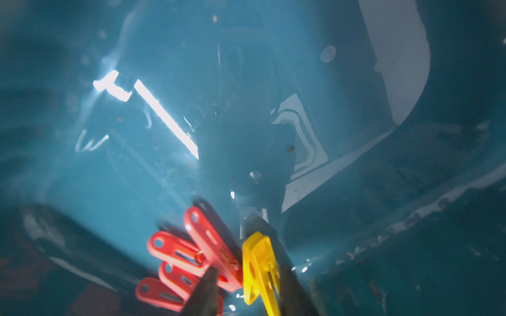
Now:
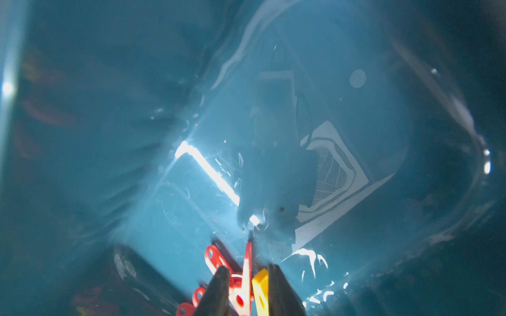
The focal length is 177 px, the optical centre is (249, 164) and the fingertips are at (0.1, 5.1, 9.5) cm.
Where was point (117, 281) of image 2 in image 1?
[33, 252]
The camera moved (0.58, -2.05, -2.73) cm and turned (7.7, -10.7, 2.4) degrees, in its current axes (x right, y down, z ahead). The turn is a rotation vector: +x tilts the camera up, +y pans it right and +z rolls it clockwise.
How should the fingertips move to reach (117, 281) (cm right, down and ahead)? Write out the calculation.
Match in image 1: (33, 252)
Lens distortion: small
Corrected for the turn = (33, 252) rotated by (-7.7, 10.7, -2.4) degrees = (93, 272)
Parallax in x = 93 - 117 = -24 px
Pixels from centre = 93 - 249 = -156 px
Depth = (focal length * move right - pixels from centre * move ahead) / parallax = (177 * 0.58 - (-156) * (-2.73)) / (-24) = (102.66 - 425.88) / (-24) = -323.22 / (-24) = 13.5 cm
Right of the camera ≈ -10.1 cm
Down from the camera ≈ 8.4 cm
From the fingertips = (right, down, depth) - fingertips = (-10.1, 8.4, 13.5) - (0.1, 5.1, 9.5) = (-10.2, 3.3, 4.0) cm
If I closed now, would that point be between the fingertips? no
